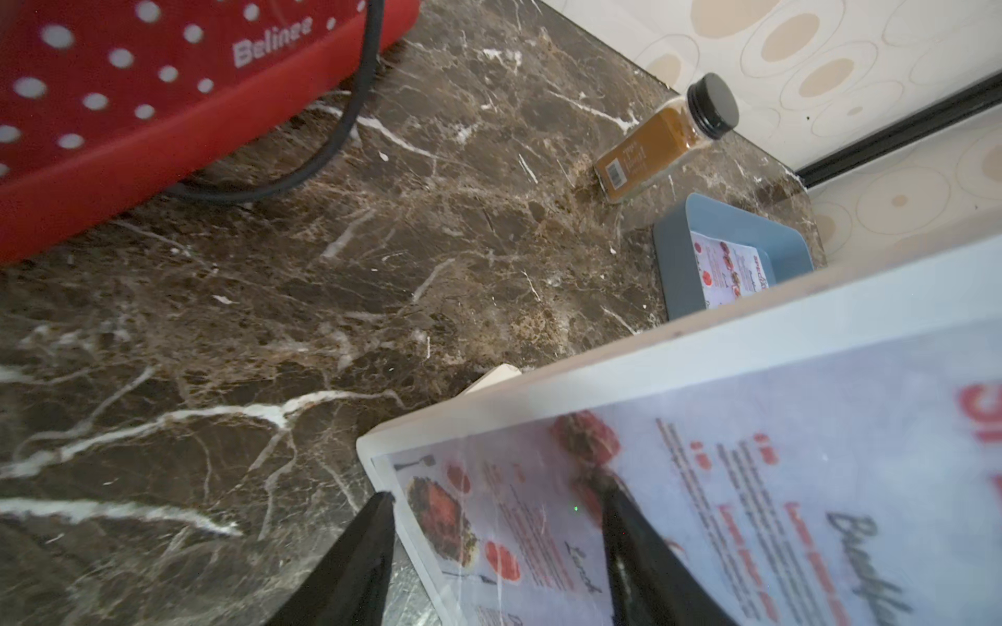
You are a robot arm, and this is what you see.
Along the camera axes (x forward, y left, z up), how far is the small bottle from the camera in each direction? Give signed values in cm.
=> (25.3, -14.5, 13.3)
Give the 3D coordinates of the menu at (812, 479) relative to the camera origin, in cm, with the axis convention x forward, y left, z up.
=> (6.5, -5.8, -2.9)
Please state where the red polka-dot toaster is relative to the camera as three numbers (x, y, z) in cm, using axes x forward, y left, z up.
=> (12.3, 12.5, 7.4)
